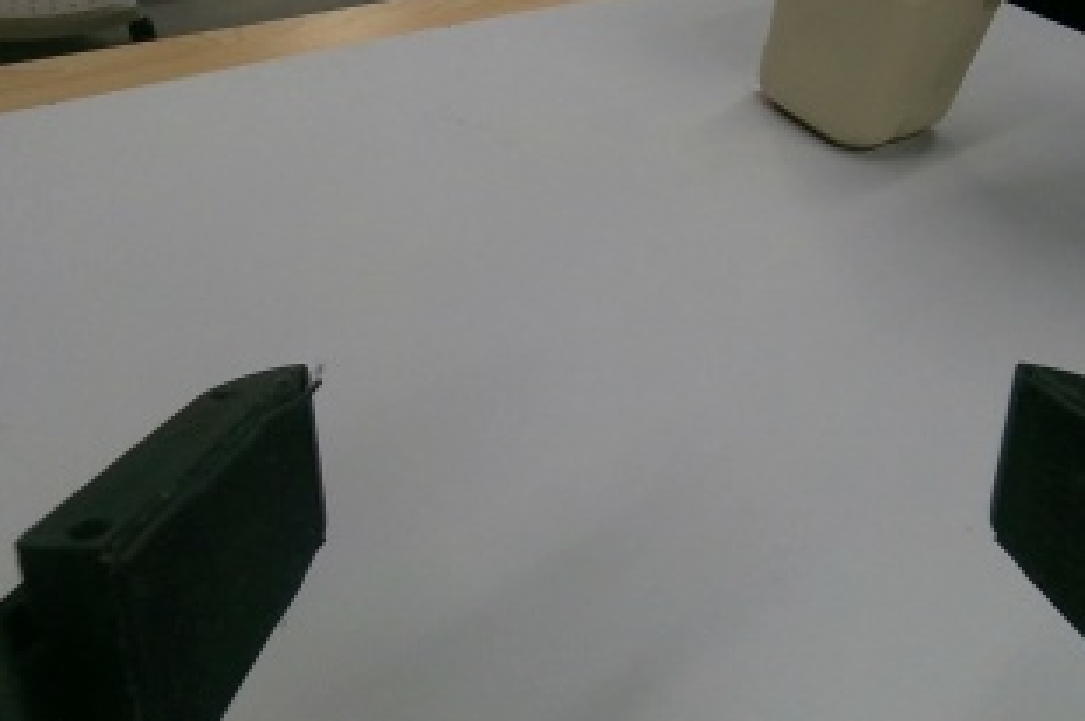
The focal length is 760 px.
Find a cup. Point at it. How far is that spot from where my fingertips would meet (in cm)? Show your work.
Where the fingertips would meet: pixel (646, 396), depth ≈ 11.2 cm
Cup: pixel (880, 29), depth ≈ 32.2 cm
Ahead = object depth - fingertip depth = 32.2 - 11.2 = 21.0 cm
Right of the fingertips ≈ 12.0 cm
Down from the fingertips ≈ -14.5 cm
Straight-line distance = √(ahead² + right² + down²) = √(21.0² + 12.0² + (-14.5)²) = 28.2 cm
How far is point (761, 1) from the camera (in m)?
0.508
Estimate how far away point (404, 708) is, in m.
0.169
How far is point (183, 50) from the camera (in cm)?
42.2
